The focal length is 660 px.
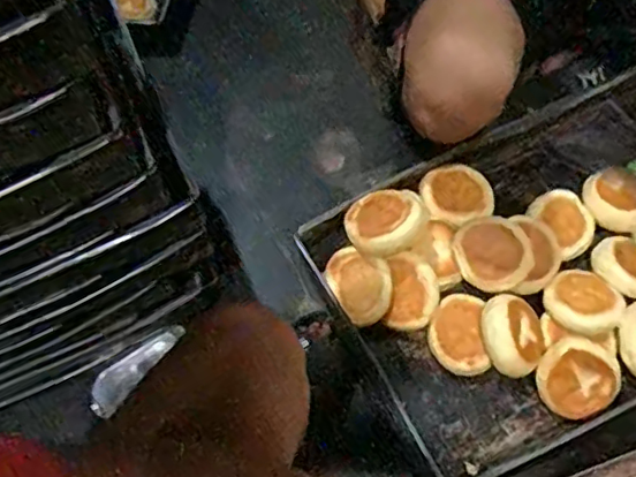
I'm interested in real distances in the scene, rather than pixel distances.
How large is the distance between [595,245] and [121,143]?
2.043ft

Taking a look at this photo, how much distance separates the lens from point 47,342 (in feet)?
2.573

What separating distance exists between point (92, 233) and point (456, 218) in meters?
0.465

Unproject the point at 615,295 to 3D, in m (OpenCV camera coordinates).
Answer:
(0.362, 0.069, 0.801)

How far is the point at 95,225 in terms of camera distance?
62.5 centimetres

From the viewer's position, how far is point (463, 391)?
80.1cm

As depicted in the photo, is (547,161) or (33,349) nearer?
(33,349)

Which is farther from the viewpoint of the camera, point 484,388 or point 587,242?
point 587,242

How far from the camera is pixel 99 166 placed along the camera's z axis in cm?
56.6

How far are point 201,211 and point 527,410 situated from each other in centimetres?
45.1

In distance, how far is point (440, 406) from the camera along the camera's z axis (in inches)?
31.26

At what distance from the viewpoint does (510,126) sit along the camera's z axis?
926mm

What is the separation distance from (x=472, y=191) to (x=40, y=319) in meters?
0.556

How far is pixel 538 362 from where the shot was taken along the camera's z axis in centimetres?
78.0

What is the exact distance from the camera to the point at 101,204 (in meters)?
0.604

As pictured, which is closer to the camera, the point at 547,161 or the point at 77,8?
the point at 77,8

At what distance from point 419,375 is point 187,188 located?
0.368m

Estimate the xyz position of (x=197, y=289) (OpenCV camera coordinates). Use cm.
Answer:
(-14.8, 6.3, 80.8)

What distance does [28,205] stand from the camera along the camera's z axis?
560 millimetres

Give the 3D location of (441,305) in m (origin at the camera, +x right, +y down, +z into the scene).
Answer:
(0.155, 0.085, 0.826)

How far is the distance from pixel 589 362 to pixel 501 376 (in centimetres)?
10.5

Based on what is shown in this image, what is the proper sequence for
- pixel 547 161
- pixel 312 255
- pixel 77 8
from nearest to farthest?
pixel 77 8 → pixel 312 255 → pixel 547 161

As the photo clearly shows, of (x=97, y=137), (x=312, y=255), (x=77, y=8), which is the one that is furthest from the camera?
(x=312, y=255)
